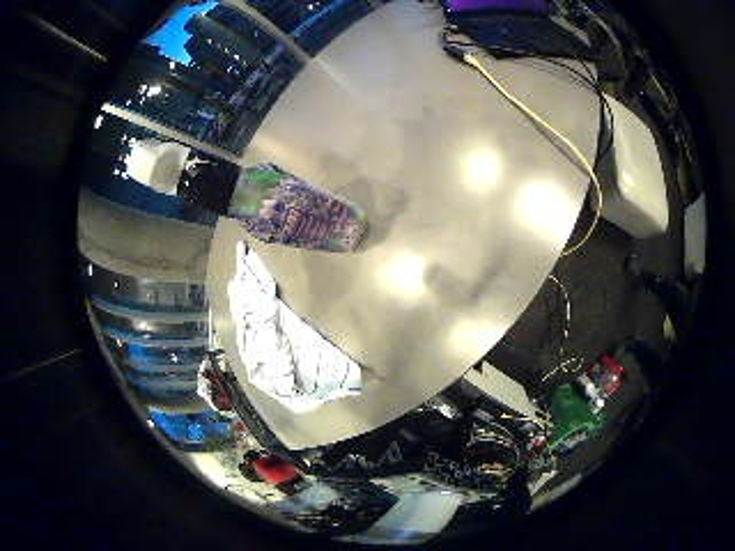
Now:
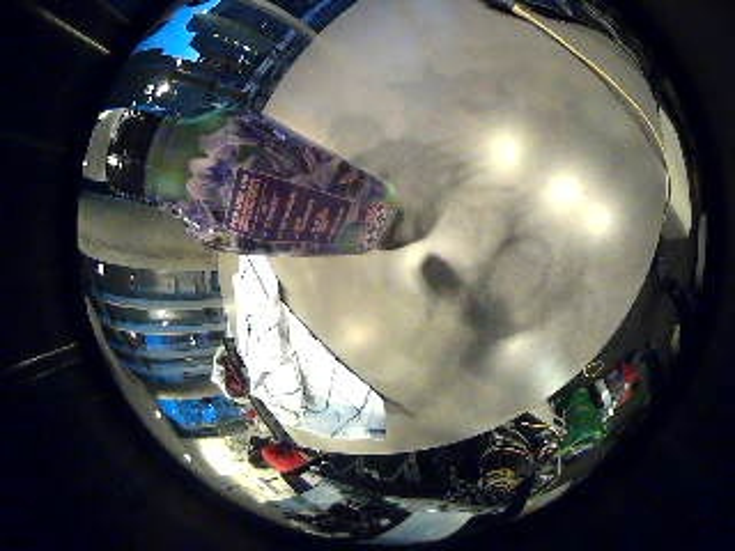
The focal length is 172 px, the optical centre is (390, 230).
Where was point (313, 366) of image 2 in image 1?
[303, 351]
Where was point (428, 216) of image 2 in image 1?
[384, 229]
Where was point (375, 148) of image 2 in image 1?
[352, 182]
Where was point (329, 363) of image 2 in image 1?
[317, 345]
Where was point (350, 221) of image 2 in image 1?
[336, 231]
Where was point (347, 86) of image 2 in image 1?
[332, 127]
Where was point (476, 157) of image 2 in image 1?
[414, 191]
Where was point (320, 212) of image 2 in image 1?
[322, 226]
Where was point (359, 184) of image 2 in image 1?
[341, 211]
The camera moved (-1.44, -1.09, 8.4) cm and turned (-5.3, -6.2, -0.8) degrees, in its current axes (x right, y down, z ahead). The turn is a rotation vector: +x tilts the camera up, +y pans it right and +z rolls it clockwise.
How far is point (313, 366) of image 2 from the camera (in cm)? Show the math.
Same point in image 1: (303, 351)
Lens distortion: too large to triangulate
Depth ≈ 19.6 cm
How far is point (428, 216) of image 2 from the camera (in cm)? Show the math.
Same point in image 1: (384, 229)
Lens distortion: small
Corrected for the turn = (384, 229) rotated by (5.3, 6.2, 0.8) degrees = (403, 213)
Disparity in x = 403 - 428 = -25 px
Pixels from centre = 403 - 390 = 13 px
Depth = (focal length * move right - pixels from centre * move ahead) / disparity = (172 * (-1.44) - 13 * 8.4) / (-25) = (-247.68 - 109.2) / (-25) = -356.88 / (-25) = 14.3 cm
